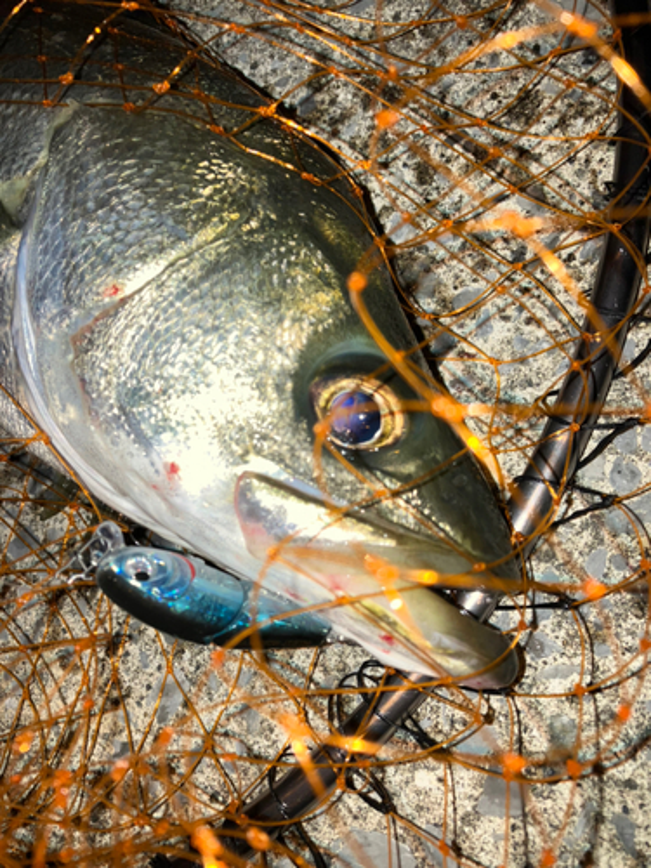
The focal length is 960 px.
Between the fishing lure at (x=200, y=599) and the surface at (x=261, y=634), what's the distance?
Approximately 0.7 inches.

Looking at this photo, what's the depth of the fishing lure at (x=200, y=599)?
Approximately 8.5 inches.

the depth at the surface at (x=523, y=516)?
Approximately 9.0 inches.

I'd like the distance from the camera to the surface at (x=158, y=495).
Approximately 8.0 inches.

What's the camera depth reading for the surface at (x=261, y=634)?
Approximately 8.8 inches.

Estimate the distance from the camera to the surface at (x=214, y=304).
Approximately 7.9 inches.

